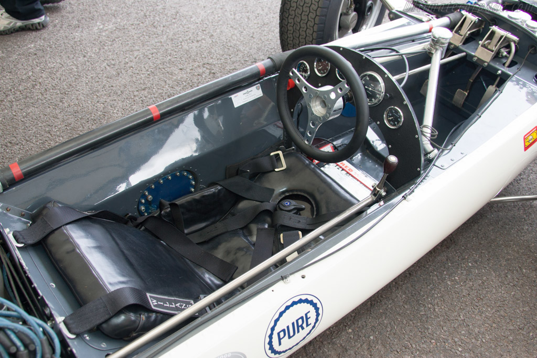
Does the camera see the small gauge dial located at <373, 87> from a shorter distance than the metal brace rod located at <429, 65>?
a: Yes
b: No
a: Yes
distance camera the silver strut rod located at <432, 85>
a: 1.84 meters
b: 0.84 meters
a: 1.84 meters
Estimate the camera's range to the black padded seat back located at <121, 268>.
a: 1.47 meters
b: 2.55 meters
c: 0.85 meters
a: 1.47 meters
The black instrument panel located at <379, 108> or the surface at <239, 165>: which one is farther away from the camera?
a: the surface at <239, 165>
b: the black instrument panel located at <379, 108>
a: the surface at <239, 165>
